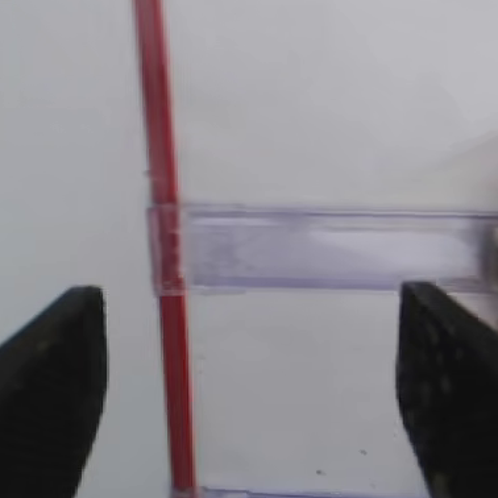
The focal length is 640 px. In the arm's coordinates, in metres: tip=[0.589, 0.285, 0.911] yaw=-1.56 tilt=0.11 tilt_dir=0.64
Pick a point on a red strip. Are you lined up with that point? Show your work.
Red strip: pixel (181, 443)
Where the gripper would land: (269, 157)
Error right in the picture ≈ -0.040 m
Error up in the picture ≈ -0.135 m
Picture right, in the arm's axes = (cos(yaw), sin(yaw)) = (cos(-1.56), sin(-1.56)) = (0.011, -1.000)
Picture up, in the arm's axes = (-sin(yaw), cos(yaw)) = (1.000, 0.011)
Move = error right * picture right + error up * picture up = -0.040 * (0.011, -1.000) + (-0.135) * (1.000, 0.011) = (-0.135, 0.039) m
Goal = tip + move = (0.589, 0.285) + (-0.135, 0.039) = (0.454, 0.324) m
Distance to move = sqrt((-0.135)^2 + 0.039^2) = 0.141 m
Lined up (within 0.02 m)? 0.141 >= 0.02, so no
